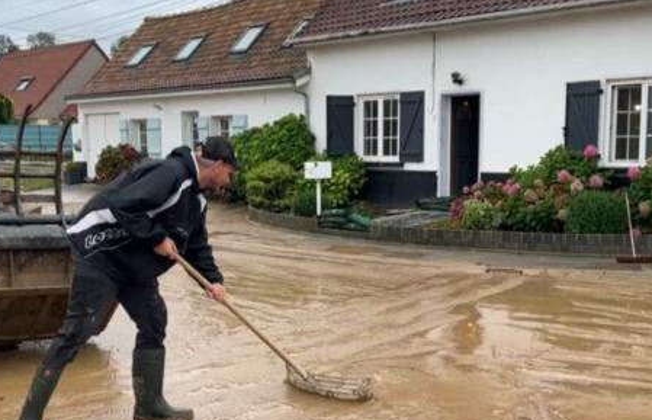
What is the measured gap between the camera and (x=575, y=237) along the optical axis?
41.0 feet

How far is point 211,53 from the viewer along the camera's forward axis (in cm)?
2391

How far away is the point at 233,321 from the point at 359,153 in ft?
33.8

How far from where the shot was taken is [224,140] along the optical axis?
5254 mm

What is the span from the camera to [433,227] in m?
14.1

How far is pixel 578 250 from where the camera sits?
12.4 metres

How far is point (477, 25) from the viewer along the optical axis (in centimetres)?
1590

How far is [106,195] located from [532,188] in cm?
981

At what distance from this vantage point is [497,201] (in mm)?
13896

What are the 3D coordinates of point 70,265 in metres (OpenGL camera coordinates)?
(-1.80, -0.39, -6.46)

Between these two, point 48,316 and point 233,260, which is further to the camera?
point 233,260

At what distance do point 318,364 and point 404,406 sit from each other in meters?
1.21

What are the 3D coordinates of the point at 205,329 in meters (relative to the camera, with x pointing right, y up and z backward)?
(-1.03, -1.02, -7.88)

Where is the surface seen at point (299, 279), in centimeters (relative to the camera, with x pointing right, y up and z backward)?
(-30, -81, -1070)

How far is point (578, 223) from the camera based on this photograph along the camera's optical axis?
12599 millimetres

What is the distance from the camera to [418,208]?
1666 cm

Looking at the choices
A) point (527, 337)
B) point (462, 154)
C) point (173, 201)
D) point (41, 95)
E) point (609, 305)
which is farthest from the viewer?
point (41, 95)

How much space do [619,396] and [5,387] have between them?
397 centimetres

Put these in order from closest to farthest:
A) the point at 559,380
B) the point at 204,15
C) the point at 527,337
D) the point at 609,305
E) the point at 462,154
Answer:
the point at 559,380 < the point at 527,337 < the point at 609,305 < the point at 462,154 < the point at 204,15

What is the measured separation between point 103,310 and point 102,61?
43.3 m

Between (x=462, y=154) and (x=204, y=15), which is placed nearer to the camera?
(x=462, y=154)

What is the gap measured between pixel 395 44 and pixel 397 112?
1269 mm

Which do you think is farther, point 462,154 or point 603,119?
point 462,154
